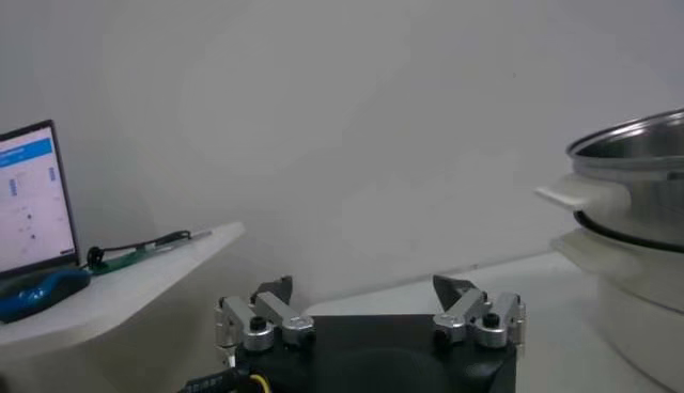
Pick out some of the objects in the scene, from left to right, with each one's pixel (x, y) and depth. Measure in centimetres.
blue computer mouse: [29, 295], 38.6 cm
laptop: [37, 232], 61.4 cm
black cable: [95, 254], 51.2 cm
black cable: [580, 217], 36.3 cm
metal steamer pot: [626, 183], 28.6 cm

